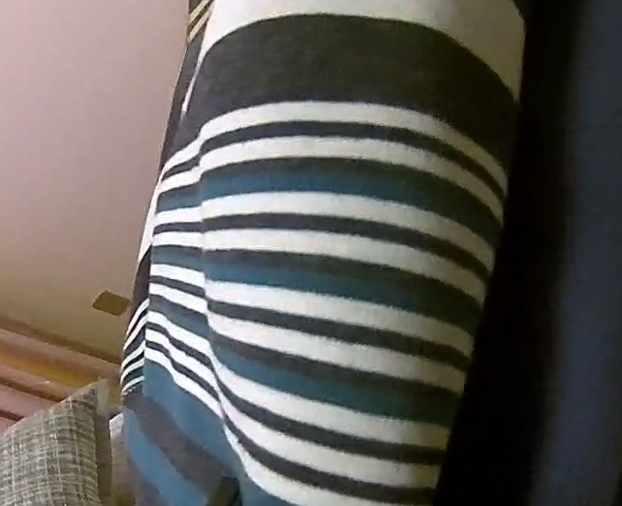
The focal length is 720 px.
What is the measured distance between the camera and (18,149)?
1.395 meters

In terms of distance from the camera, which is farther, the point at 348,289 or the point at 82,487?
the point at 82,487

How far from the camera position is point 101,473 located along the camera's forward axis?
61.0cm

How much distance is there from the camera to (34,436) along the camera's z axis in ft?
2.004

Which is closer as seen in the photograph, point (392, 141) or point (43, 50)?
point (392, 141)

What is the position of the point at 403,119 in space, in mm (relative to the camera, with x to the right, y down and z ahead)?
(12, -18, 97)

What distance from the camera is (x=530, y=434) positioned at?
11.0 centimetres

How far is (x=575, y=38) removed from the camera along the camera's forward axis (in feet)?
0.400

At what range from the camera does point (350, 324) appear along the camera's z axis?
0.096 metres

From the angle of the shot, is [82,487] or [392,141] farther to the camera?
[82,487]

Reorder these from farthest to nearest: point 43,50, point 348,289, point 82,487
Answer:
point 43,50
point 82,487
point 348,289

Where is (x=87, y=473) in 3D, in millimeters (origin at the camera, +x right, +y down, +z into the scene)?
(-199, 190, 599)

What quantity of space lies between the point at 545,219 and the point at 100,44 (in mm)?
1275

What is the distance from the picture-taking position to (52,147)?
1.401 m

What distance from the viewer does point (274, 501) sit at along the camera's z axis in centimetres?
9.9

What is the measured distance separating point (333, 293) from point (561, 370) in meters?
0.042

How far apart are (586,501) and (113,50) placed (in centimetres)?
130.1

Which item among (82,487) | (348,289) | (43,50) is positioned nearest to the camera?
(348,289)

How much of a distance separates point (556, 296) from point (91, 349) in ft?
5.957

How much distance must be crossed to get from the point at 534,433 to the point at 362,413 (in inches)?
1.31

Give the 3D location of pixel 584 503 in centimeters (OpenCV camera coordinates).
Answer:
(4.4, 3.9, 10.6)

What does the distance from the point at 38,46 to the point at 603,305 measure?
4.330ft

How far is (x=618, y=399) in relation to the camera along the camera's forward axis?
0.109m
